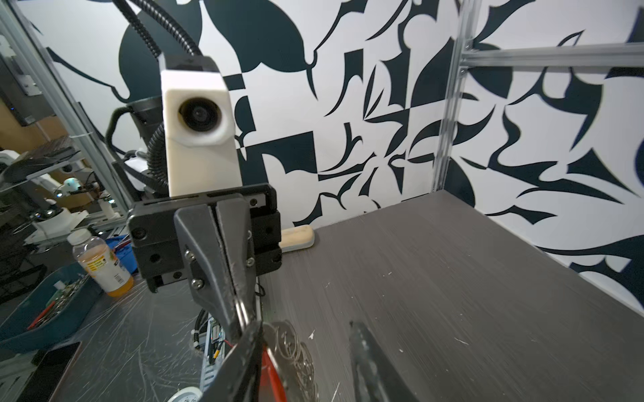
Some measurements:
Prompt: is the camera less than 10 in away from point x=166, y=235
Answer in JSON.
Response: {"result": true}

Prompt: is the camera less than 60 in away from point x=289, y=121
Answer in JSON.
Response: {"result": true}

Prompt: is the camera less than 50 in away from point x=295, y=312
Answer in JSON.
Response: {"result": true}

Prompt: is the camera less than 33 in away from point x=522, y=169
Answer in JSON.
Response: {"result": true}

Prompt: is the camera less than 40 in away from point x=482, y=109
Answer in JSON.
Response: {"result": true}

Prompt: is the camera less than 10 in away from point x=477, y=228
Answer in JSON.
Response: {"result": false}

